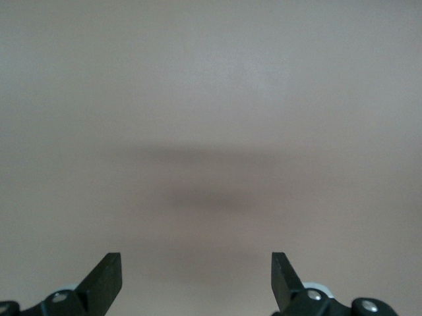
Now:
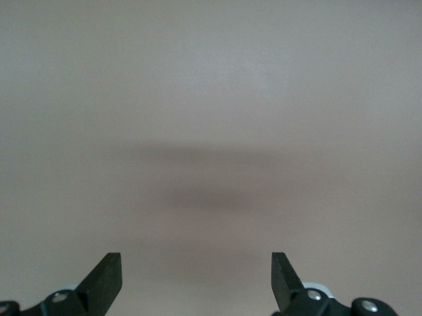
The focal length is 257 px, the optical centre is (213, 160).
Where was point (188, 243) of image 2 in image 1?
[188, 243]
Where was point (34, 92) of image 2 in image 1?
[35, 92]
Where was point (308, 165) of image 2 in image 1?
[308, 165]
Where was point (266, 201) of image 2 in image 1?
[266, 201]
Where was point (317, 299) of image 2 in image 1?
on the gripper
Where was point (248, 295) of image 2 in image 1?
[248, 295]
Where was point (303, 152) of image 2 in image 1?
[303, 152]
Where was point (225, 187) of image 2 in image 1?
[226, 187]
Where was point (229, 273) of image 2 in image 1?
[229, 273]
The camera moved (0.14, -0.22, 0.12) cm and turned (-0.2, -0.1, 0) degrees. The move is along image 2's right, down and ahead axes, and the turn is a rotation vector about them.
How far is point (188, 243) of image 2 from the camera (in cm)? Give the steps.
Same point in image 1: (188, 243)
Lens distortion: small
Without the rotation = (188, 243) rotated by (0.2, 0.1, 0) degrees = (188, 242)
Disparity in y = 242 - 243 = -1 px, too small to triangulate
Estimated depth ≈ 53.5 cm
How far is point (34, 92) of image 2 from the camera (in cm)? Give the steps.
Same point in image 1: (35, 92)
Lens distortion: small
Without the rotation = (35, 92) rotated by (0.2, 0.1, 0) degrees = (35, 91)
Disparity in x = 35 - 34 = 1 px, too small to triangulate
Estimated depth ≈ 47.7 cm
